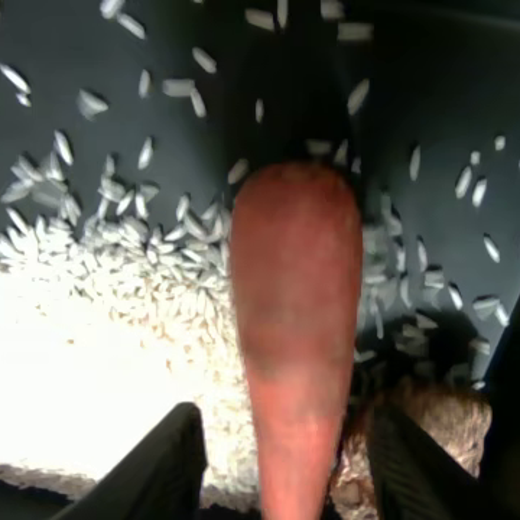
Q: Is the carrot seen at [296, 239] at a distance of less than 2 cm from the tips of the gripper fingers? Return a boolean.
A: false
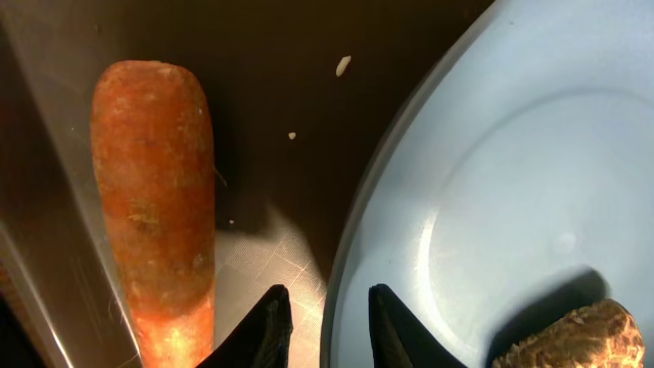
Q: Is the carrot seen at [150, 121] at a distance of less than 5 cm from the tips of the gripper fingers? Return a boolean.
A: false
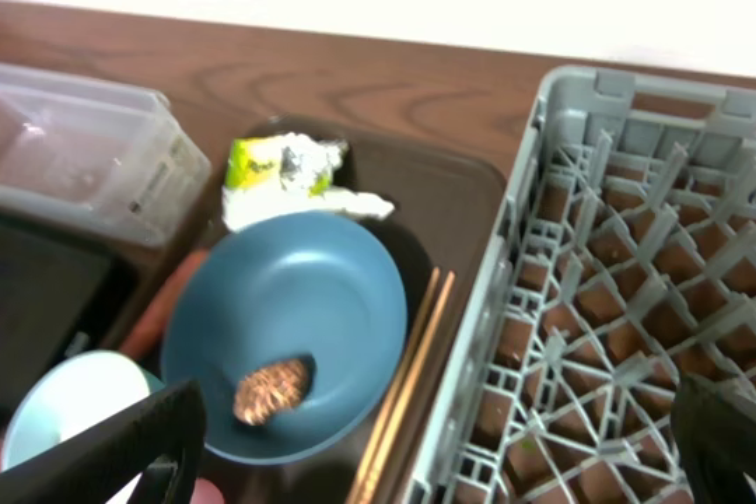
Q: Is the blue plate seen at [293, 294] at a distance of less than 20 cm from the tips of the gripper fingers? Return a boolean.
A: false
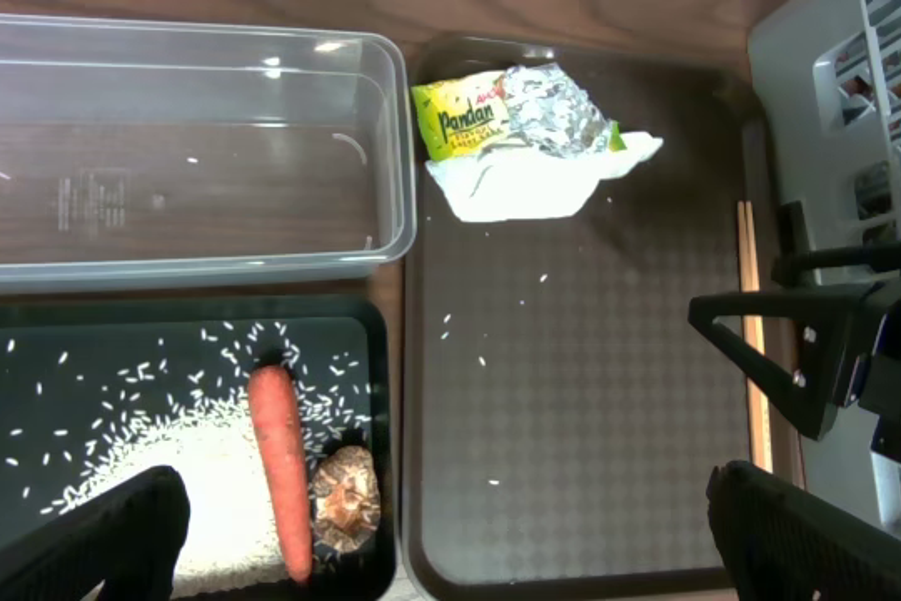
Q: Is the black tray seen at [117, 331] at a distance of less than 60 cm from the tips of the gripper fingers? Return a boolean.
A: true
